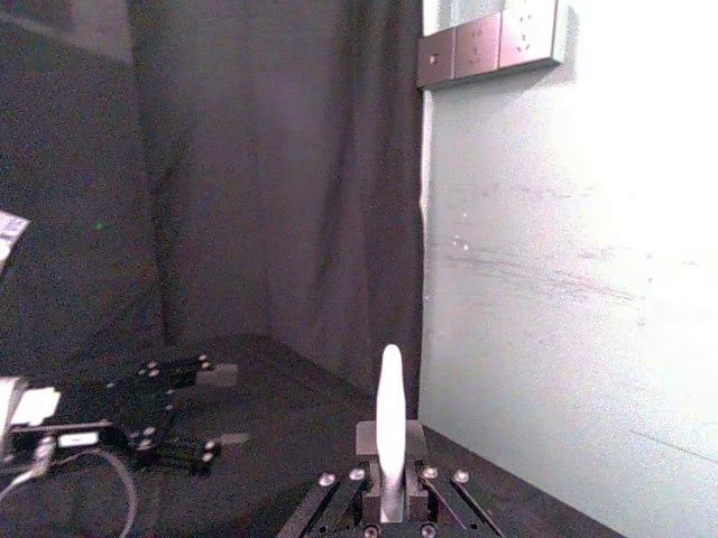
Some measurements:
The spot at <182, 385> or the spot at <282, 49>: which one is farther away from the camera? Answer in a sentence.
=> The spot at <282, 49> is further away.
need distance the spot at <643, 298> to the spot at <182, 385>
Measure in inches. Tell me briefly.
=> About 23.5 inches, straight-line.
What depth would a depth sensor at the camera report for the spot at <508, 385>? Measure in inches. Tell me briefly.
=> Roughly 31.0 inches.
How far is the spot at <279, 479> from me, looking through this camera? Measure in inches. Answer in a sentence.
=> I'd estimate 17.1 inches.
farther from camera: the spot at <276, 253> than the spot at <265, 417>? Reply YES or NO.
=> YES.
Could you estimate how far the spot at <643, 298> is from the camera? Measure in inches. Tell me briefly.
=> Maybe 24.0 inches.
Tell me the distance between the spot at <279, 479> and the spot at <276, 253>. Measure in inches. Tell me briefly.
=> Approximately 18.8 inches.
